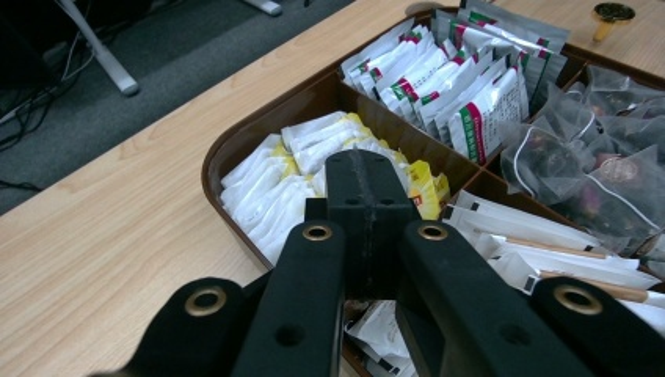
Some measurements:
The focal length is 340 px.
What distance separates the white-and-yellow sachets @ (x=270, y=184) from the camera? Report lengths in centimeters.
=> About 22.2 cm
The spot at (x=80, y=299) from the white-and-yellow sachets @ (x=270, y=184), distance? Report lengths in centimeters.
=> About 14.9 cm
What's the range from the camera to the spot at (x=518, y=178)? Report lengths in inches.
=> About 6.9 in
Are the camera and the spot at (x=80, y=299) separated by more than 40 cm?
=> No
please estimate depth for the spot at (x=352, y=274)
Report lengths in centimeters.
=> About 9.0 cm
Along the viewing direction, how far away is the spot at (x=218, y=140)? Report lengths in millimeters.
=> About 213 mm
